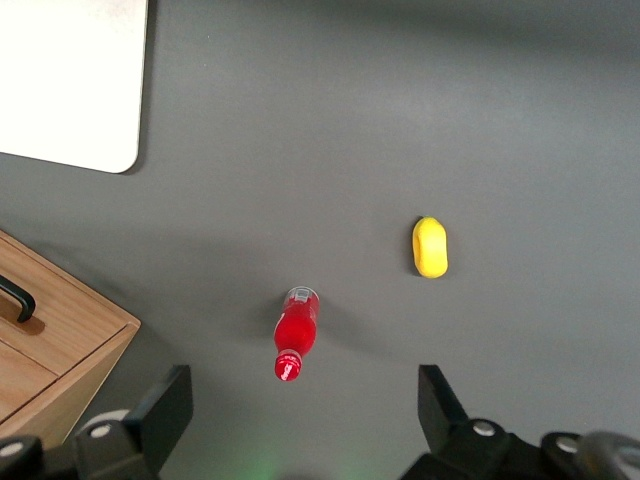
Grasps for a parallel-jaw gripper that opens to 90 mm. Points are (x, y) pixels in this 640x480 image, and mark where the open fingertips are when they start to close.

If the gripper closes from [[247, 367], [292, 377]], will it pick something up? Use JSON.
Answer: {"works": false, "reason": "slips"}

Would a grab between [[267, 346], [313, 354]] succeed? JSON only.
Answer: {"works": true}

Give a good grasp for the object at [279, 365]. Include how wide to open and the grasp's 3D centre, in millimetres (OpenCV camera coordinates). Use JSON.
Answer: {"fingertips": [[268, 352], [310, 359]], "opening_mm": 49, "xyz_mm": [-40, 134, 445]}

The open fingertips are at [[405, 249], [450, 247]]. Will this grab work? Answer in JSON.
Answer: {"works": true}

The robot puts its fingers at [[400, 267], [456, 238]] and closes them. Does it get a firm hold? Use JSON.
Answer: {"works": true}

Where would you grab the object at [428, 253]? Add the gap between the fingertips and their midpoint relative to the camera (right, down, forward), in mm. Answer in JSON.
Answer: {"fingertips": [[406, 247], [448, 244]], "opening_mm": 59, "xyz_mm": [145, 8, 546]}

